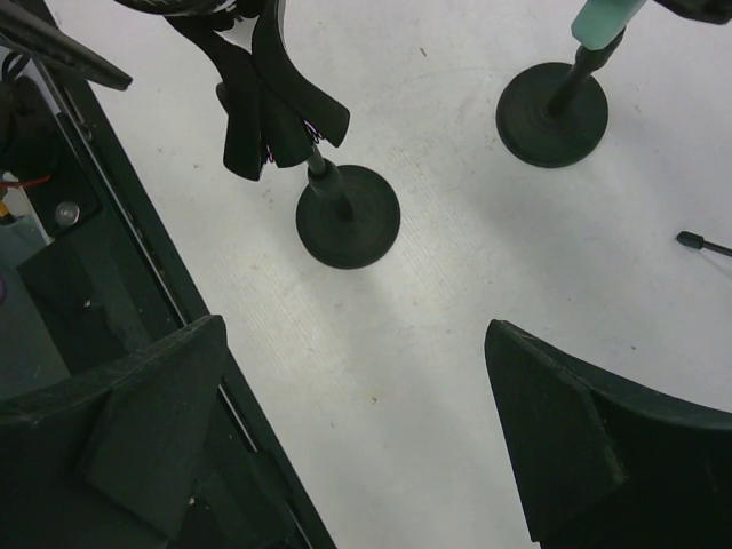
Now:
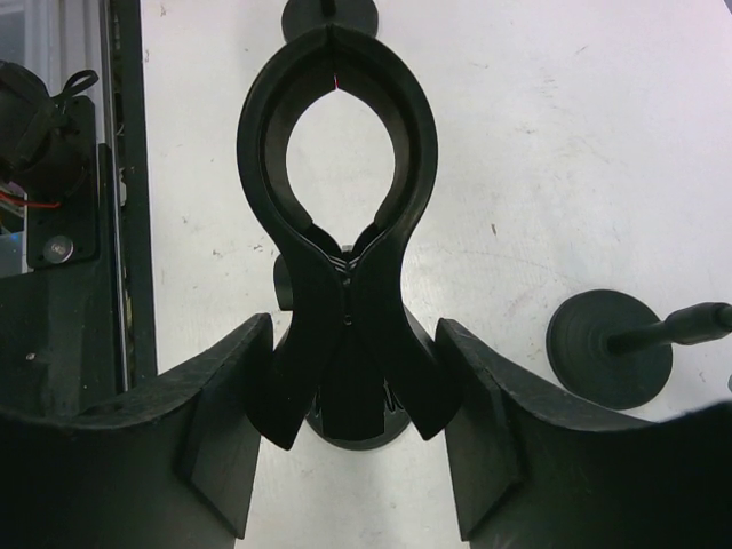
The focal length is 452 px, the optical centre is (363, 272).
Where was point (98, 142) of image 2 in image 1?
[55, 113]
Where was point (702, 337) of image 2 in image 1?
[605, 50]
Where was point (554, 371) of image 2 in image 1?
[511, 152]
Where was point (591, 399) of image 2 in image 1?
[548, 161]
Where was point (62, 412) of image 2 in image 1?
[131, 335]
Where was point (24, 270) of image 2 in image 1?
[48, 242]
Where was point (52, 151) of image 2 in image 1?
[20, 128]
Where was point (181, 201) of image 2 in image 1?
[148, 135]
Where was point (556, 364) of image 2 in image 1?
[510, 145]
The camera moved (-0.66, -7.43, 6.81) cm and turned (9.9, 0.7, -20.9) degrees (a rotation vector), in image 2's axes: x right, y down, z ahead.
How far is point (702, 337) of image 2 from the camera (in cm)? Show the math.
In image 1: (605, 50)
Lens distortion: small
With the camera's turn undone = (605, 50) rotated by (-9.9, -0.7, 20.9) degrees = (632, 231)
Shift in y = 231 − 337 = -106 px
Pixels from centre = 231 − 272 = -41 px
Depth = (focal length × move down − pixels from centre × move ahead) / shift = (452 × (-7.43) − (-41) × 6.81) / (-106) = (-3358.36 − (-279.21)) / (-106) = -3079.15 / (-106) = 29.0 cm
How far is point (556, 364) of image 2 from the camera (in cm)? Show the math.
In image 1: (510, 145)
Lens distortion: small
With the camera's turn undone = (510, 145) rotated by (-9.9, -0.7, 20.9) degrees = (522, 282)
Shift in y = 282 − 364 = -82 px
Pixels from centre = 282 − 272 = 10 px
Depth = (focal length × move down − pixels from centre × move ahead) / shift = (452 × (-7.43) − 10 × 6.81) / (-82) = (-3358.36 − 68.1) / (-82) = -3426.46 / (-82) = 41.8 cm
